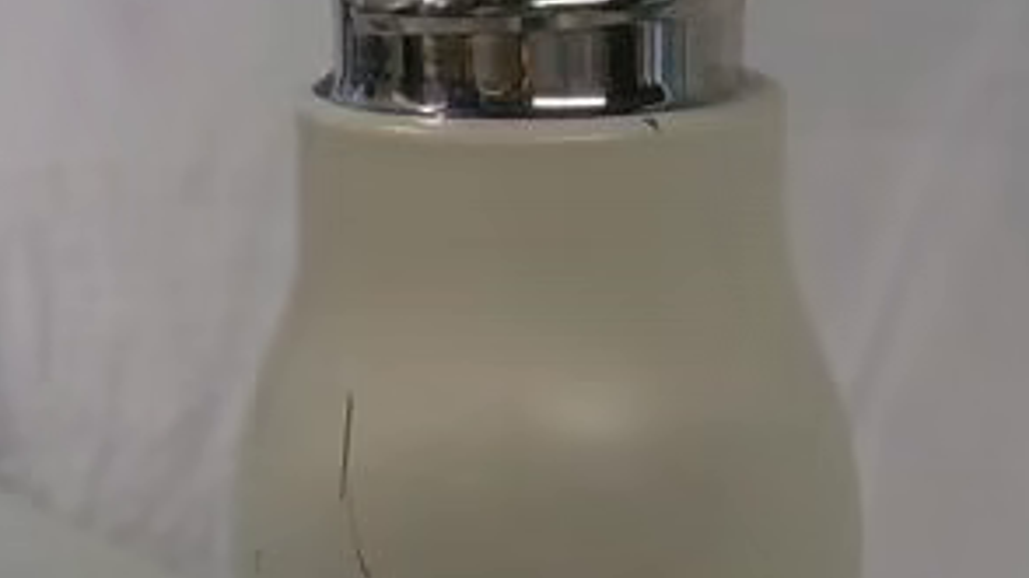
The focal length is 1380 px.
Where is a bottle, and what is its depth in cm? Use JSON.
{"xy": [554, 509], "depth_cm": 11.8}
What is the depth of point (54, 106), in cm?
65.2
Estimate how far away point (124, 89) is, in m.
0.630
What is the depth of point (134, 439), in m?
0.656
